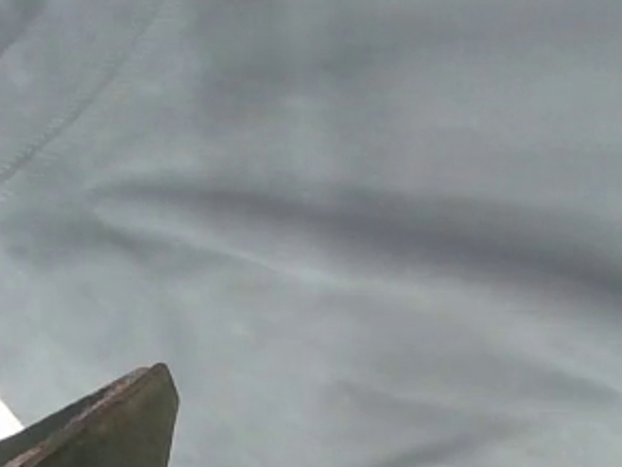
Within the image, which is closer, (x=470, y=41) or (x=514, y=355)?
(x=470, y=41)

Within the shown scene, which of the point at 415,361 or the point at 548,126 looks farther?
the point at 415,361

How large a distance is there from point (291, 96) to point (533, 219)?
0.09m

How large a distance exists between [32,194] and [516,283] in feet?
0.50

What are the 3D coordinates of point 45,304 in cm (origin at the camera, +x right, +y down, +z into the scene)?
(-8.2, 2.3, 27.0)

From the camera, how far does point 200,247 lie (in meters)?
0.27

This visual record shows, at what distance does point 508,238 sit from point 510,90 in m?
0.05

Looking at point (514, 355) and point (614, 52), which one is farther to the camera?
point (514, 355)

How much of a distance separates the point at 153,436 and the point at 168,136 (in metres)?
0.13

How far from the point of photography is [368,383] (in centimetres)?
27.8

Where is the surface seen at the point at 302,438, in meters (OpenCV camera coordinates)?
(-0.003, 0.070, 0.283)

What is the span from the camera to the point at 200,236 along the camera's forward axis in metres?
0.26

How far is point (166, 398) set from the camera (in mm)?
148

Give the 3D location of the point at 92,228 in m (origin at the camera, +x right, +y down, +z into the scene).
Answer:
(-0.066, -0.001, 0.263)

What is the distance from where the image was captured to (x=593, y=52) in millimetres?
248

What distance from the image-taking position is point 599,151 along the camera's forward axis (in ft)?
0.84

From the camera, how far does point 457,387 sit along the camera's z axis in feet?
0.91

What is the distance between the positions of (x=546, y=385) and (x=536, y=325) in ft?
0.08

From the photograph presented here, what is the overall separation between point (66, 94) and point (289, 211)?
0.237 ft

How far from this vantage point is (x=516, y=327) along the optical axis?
0.27 metres

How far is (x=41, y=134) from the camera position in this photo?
25.6 cm
